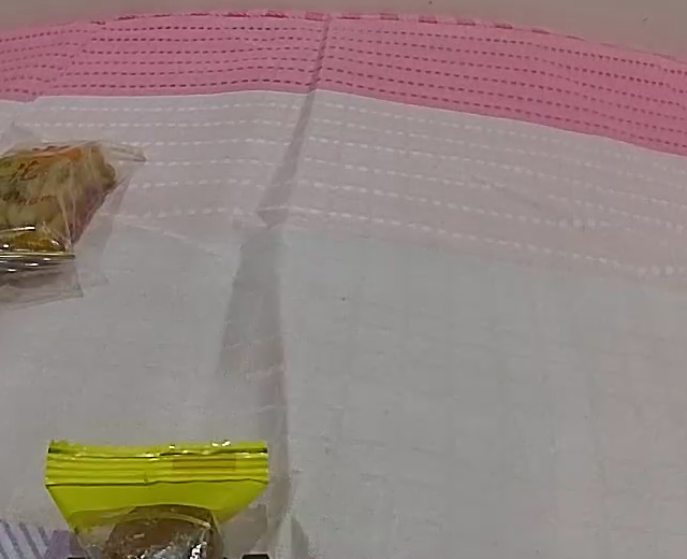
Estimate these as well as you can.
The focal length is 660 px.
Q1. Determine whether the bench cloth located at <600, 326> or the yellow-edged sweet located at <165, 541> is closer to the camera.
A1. The yellow-edged sweet.

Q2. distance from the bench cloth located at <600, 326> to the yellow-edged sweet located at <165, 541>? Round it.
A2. Approx. 0.15 m.

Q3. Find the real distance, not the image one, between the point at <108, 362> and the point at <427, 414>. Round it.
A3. Approx. 0.08 m.

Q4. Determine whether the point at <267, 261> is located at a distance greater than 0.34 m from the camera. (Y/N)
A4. N.

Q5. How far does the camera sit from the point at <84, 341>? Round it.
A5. Approx. 0.17 m.

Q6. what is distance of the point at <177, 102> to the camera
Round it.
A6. Approx. 0.31 m.

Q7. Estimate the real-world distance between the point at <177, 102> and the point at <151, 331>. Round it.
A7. Approx. 0.17 m.

